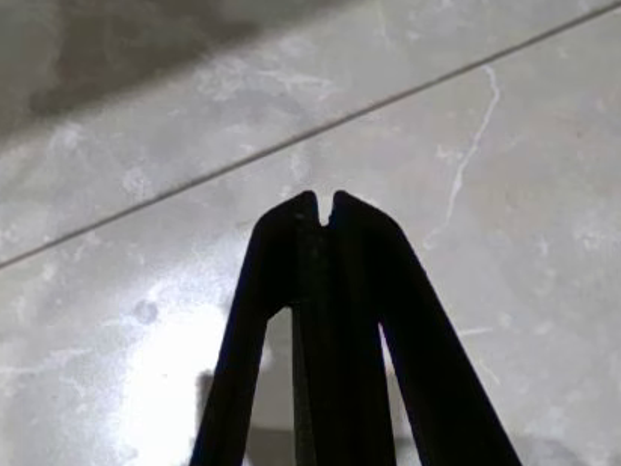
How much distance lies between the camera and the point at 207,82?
0.676 metres

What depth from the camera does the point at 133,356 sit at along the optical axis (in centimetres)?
64.1

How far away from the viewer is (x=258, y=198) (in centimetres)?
61.4

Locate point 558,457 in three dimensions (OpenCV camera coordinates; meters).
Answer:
(0.160, 0.147, 0.649)

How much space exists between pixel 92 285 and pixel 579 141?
343mm

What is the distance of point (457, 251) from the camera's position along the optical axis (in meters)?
0.668

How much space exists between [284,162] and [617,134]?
0.227 meters

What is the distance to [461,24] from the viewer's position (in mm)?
695

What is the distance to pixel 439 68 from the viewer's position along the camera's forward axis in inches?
27.11

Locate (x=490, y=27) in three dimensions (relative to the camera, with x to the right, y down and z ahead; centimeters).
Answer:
(12.2, -14.0, 69.6)

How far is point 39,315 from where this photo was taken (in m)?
0.641

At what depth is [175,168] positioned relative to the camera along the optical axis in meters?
0.665

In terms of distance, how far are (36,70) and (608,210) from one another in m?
0.399

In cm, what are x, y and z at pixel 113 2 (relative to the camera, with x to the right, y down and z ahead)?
(-13.8, -15.9, 68.1)

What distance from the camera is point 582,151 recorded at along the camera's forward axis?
68.5cm
